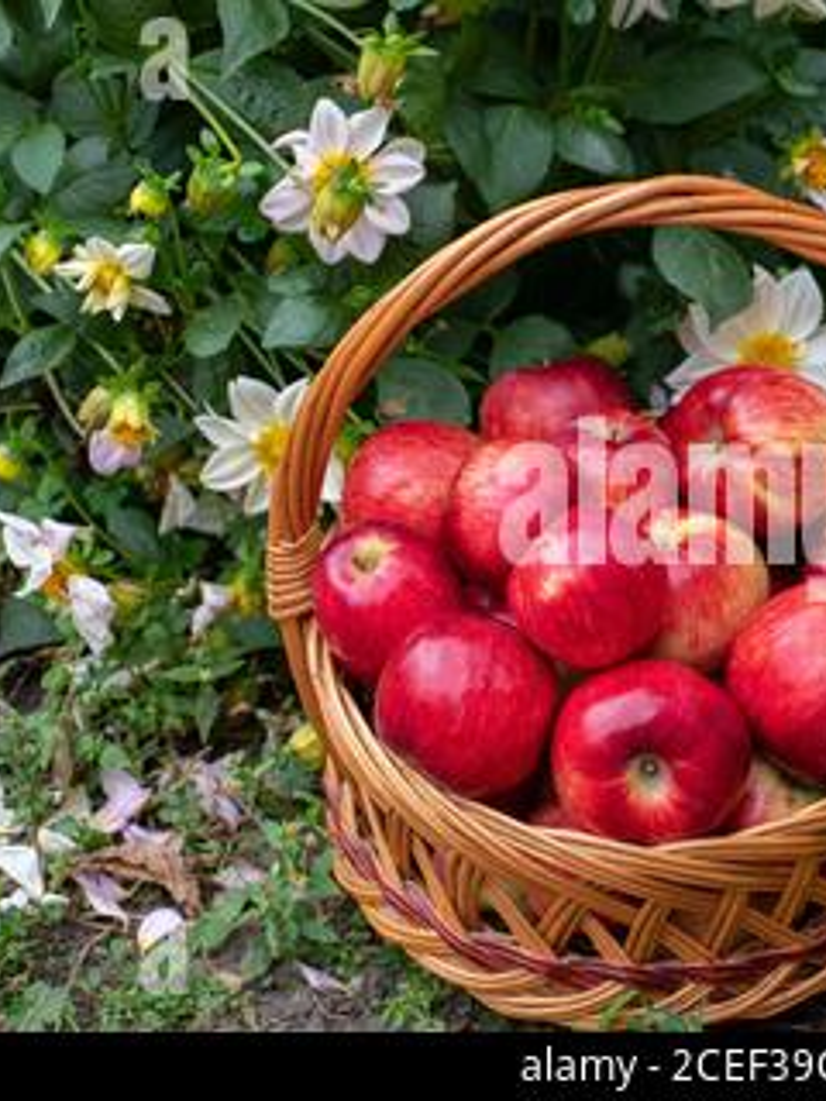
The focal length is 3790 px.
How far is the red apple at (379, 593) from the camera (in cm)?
148.7
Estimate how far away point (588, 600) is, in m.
1.448
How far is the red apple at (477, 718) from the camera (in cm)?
144.6
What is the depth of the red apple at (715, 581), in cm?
147.8
